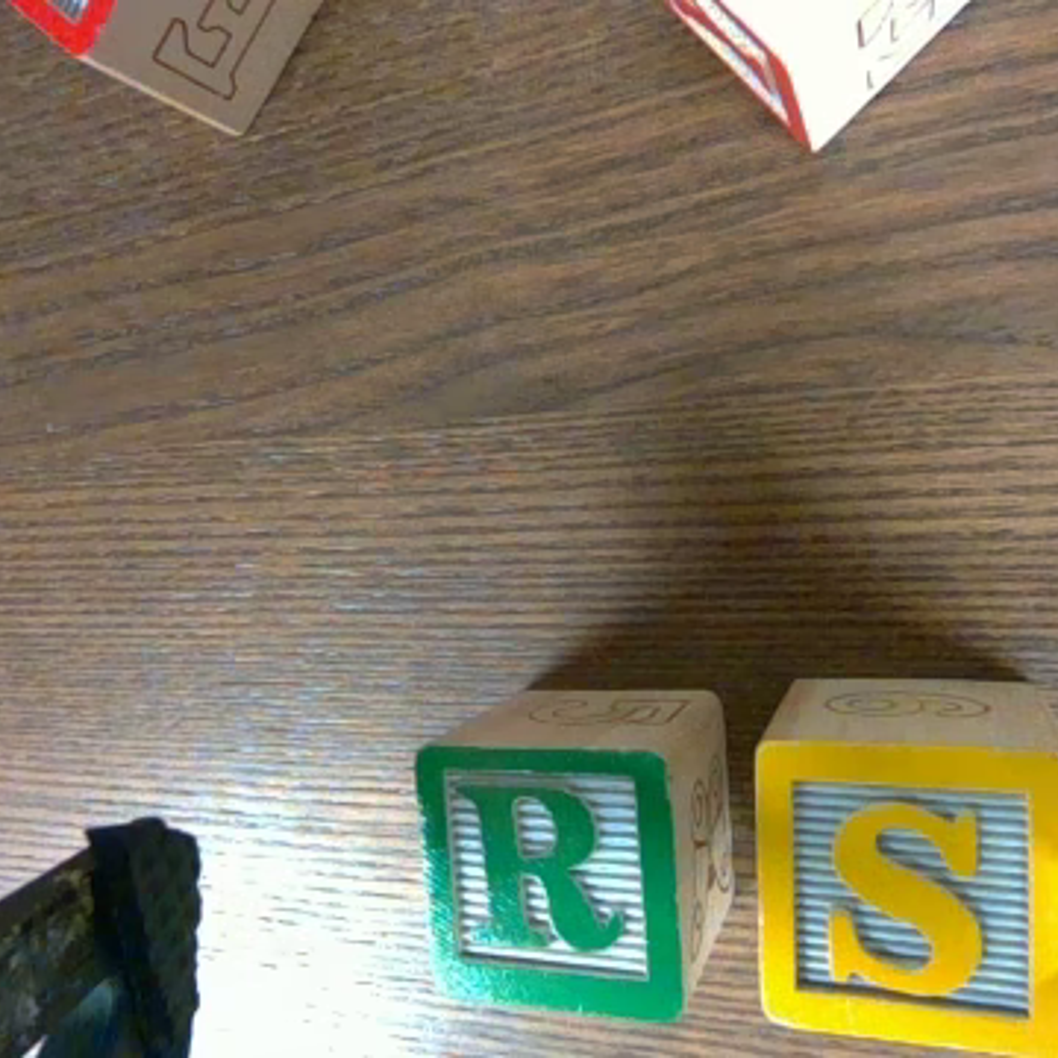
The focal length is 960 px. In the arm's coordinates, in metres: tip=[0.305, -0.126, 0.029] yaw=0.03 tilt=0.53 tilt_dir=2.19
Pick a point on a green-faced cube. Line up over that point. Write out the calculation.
Green-faced cube: pixel (574, 783)
Where the gripper would land: (692, 768)
Error right in the picture ≈ -0.006 m
Error up in the picture ≈ 0.006 m
Picture right, in the arm's axes = (cos(yaw), sin(yaw)) = (cos(0.03), sin(0.03)) = (1.000, 0.030)
Picture up, in the arm's axes = (-sin(yaw), cos(yaw)) = (-0.030, 1.000)
Move = error right × picture right + error up × picture up = -0.006 × (1.000, 0.030) + 0.006 × (-0.030, 1.000) = (-0.006, 0.006) m
Target = tip + move = (0.305, -0.126) + (-0.006, 0.006) = (0.299, -0.120) m
Length of the move = √((-0.006)² + 0.006²) = 0.008 m
Lined up to begin with (within 0.02 m)? 0.008 < 0.02, so yes
